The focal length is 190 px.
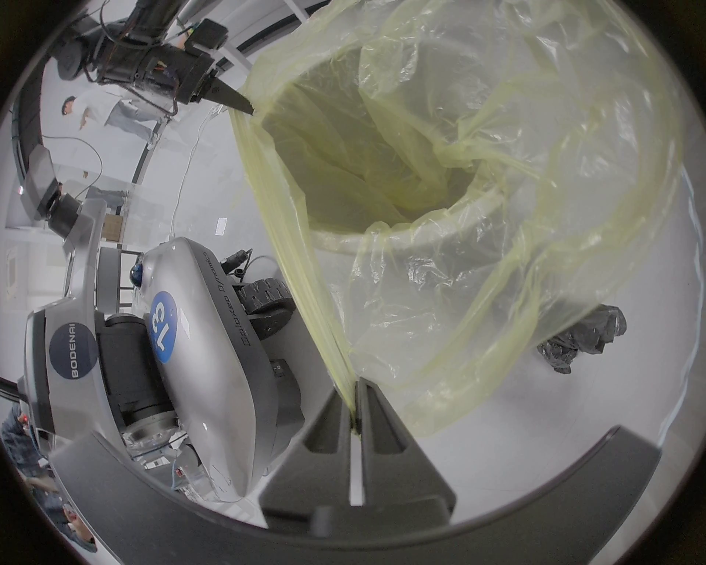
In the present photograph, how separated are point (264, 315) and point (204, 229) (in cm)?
53.2

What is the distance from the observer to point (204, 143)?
672mm

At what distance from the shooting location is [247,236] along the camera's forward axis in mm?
479

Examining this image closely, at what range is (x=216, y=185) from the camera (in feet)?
1.89

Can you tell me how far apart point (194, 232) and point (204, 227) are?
9.4 centimetres

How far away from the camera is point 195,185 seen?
0.65 meters

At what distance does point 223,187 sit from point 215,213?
3.72 inches

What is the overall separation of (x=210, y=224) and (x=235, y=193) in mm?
162

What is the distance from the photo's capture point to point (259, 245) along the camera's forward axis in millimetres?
458

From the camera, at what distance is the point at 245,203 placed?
494mm

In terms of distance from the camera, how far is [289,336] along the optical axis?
41.2cm

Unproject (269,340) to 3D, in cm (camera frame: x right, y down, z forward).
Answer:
(-20.4, 14.3, 43.5)

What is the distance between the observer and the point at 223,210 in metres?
0.54

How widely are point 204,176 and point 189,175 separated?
221mm

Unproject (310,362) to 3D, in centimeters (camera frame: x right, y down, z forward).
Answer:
(-9.0, 17.4, 39.0)

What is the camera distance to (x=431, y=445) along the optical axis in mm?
286

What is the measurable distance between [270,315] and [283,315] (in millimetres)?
41

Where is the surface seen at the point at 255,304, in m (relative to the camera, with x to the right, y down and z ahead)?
(-0.164, 0.036, 0.302)
